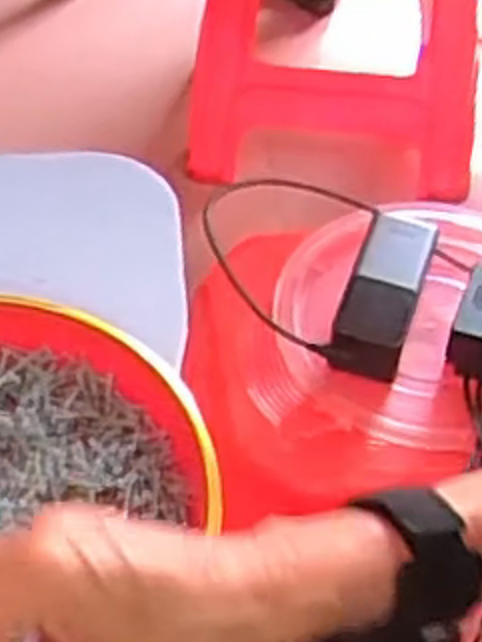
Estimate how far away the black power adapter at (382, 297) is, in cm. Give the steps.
Edge pixels: (405, 218), (356, 375)
Physical span ≈ 12.5 cm
Span in pixels = √((405 − 356)² + (375 − 218)²) = 164 px
Focal length ≈ 1140 px
Depth = focal length × physical span / span in pixels = 1140 × 12.5 / 164 = 86.9 cm
